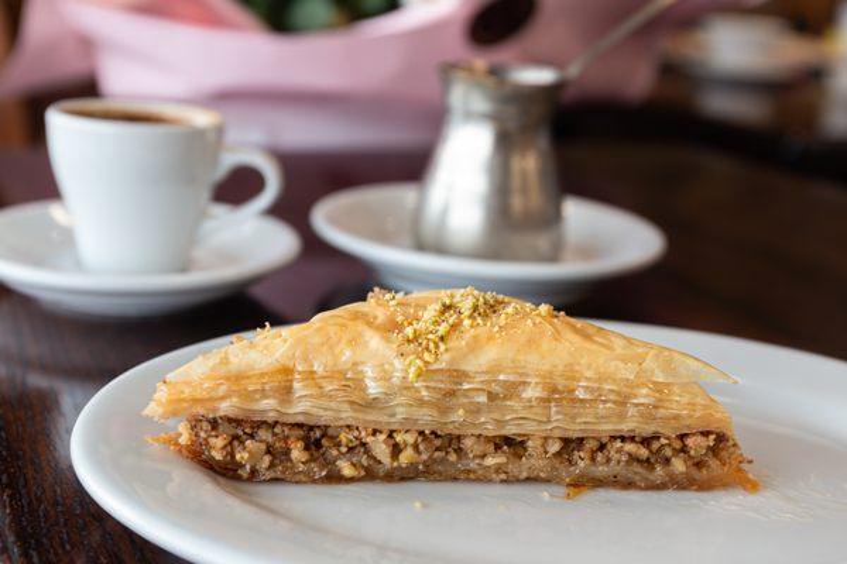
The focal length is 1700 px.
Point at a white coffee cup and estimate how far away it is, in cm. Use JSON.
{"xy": [147, 181], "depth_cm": 54.1}
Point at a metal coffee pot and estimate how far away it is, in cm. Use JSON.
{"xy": [494, 165], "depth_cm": 58.1}
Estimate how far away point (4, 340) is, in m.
0.502
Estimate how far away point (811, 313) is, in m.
0.579
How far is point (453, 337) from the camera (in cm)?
43.2
